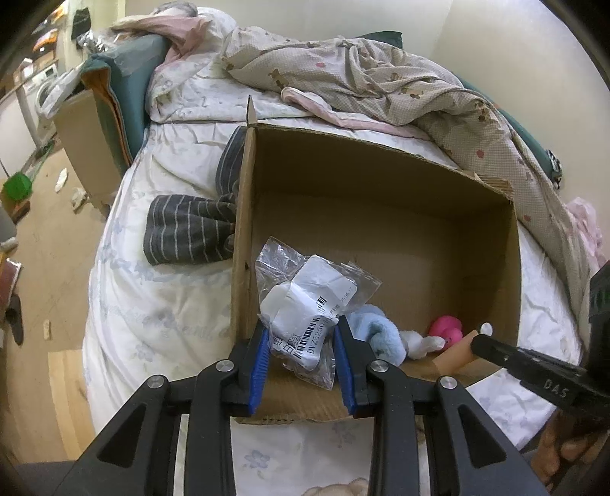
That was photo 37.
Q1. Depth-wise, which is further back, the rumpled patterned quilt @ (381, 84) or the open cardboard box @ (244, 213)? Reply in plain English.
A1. Between the rumpled patterned quilt @ (381, 84) and the open cardboard box @ (244, 213), the one lying at greater depth is the rumpled patterned quilt.

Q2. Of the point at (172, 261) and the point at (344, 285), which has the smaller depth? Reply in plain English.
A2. Looking at the point at (172, 261) and the point at (344, 285), the camera sits closer to the point at (344, 285).

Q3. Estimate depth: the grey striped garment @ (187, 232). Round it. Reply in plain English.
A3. In camera coordinates, the grey striped garment @ (187, 232) has a depth of 0.24 meters.

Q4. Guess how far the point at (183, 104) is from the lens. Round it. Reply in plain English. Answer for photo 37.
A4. The estimated depth of the point at (183, 104) from the camera is 0.43 meters.

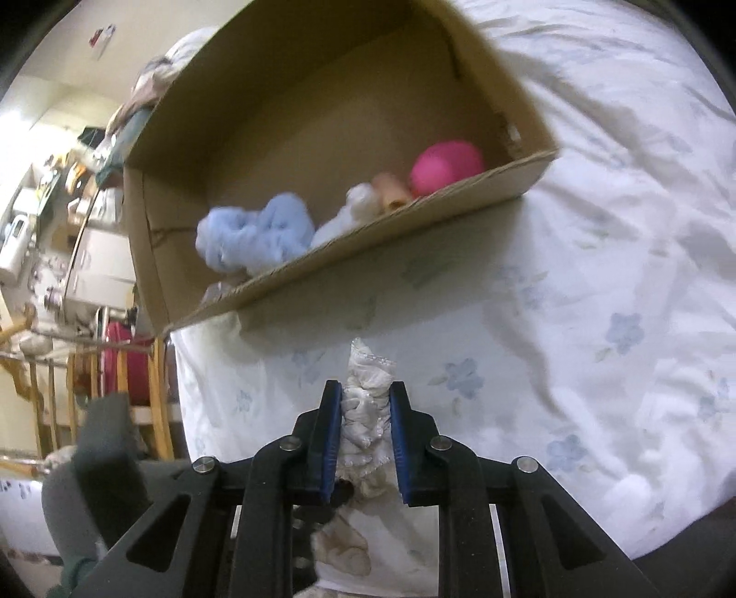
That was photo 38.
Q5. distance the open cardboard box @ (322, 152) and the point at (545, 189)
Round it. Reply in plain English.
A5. Going straight from the open cardboard box @ (322, 152) to the point at (545, 189) covers 0.16 meters.

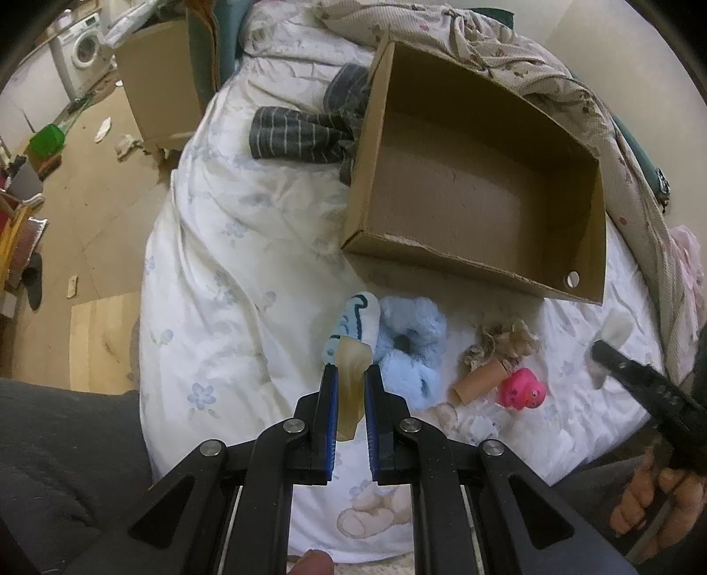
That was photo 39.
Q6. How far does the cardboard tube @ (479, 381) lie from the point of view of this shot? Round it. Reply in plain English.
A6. The cardboard tube @ (479, 381) appears at a camera distance of 0.22 meters.

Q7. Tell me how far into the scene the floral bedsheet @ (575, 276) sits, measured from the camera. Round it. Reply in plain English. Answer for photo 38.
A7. The distance between the lens and the floral bedsheet @ (575, 276) is 0.12 meters.

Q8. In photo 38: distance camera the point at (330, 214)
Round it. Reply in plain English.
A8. The range from the camera to the point at (330, 214) is 0.20 meters.

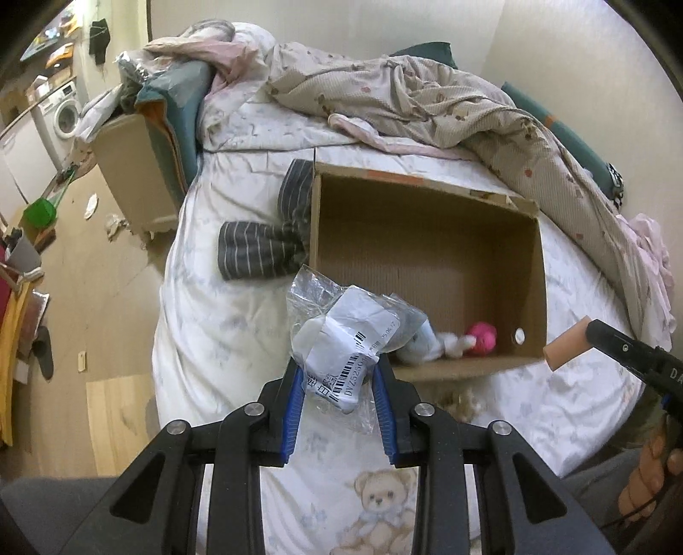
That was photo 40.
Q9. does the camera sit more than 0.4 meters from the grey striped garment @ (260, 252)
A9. no

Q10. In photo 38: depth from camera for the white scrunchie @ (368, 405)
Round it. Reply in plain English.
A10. The depth of the white scrunchie @ (368, 405) is 0.11 meters.

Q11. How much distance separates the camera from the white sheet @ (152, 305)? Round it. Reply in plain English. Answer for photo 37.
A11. The distance from the camera to the white sheet @ (152, 305) comes out to 0.21 meters.

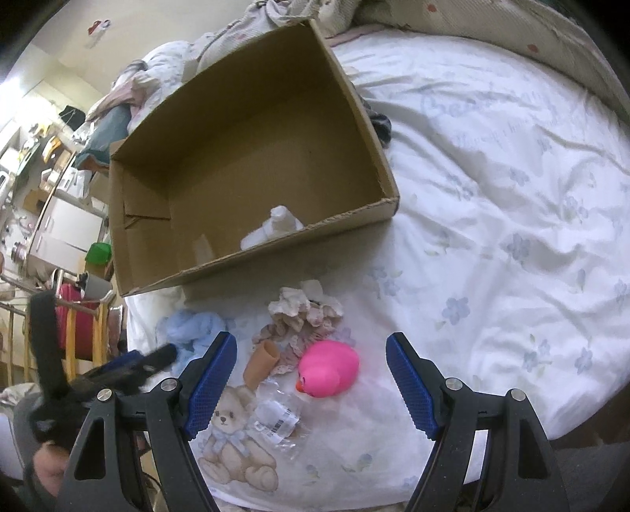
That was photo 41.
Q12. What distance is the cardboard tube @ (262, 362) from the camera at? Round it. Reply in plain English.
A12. The distance from the camera to the cardboard tube @ (262, 362) comes out to 0.19 meters.

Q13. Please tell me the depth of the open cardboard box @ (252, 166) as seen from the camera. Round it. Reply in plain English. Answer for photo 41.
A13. The open cardboard box @ (252, 166) lies at roughly 0.25 meters from the camera.

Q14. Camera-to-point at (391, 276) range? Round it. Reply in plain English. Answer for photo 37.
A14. The z-distance from the camera to the point at (391, 276) is 0.25 meters.

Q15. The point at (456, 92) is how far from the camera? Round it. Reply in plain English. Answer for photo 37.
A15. The distance from the camera to the point at (456, 92) is 0.39 meters.

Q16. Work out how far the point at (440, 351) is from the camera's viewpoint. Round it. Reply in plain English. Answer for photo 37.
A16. Measured from the camera, the point at (440, 351) is 0.22 meters away.

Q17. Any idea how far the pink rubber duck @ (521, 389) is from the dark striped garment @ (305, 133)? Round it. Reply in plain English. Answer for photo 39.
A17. Measured in 3D, the distance from the pink rubber duck @ (521, 389) to the dark striped garment @ (305, 133) is 0.36 meters.

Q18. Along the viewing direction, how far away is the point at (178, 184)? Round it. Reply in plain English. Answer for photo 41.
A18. The point at (178, 184) has a depth from the camera of 0.29 meters.

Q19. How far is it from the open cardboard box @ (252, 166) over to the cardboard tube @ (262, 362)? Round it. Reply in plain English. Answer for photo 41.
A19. The segment joining the open cardboard box @ (252, 166) and the cardboard tube @ (262, 362) has a length of 0.21 meters.

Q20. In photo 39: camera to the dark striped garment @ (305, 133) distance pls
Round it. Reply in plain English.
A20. The distance between the lens and the dark striped garment @ (305, 133) is 0.27 meters.

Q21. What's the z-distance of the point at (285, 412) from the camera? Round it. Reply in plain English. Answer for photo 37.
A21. The z-distance from the camera to the point at (285, 412) is 0.12 meters.

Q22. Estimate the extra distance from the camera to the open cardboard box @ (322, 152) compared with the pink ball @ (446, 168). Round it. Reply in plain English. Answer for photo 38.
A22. The distance from the camera to the open cardboard box @ (322, 152) exceeds that to the pink ball @ (446, 168) by 0.06 meters.

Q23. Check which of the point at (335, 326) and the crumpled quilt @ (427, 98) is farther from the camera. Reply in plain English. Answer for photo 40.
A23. Of the point at (335, 326) and the crumpled quilt @ (427, 98), the more remote from the camera is the crumpled quilt @ (427, 98).

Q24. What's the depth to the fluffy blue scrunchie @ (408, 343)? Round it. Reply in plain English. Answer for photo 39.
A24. The distance from the camera to the fluffy blue scrunchie @ (408, 343) comes out to 0.21 meters.

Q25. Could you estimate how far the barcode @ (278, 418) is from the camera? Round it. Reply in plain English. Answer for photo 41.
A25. Seen from the camera, the barcode @ (278, 418) lies at a depth of 0.18 meters.

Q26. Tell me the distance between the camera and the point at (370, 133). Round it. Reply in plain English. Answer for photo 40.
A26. From the lens, the point at (370, 133) is about 0.58 meters away.

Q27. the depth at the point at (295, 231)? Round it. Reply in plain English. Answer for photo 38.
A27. The z-distance from the camera to the point at (295, 231) is 0.19 meters.

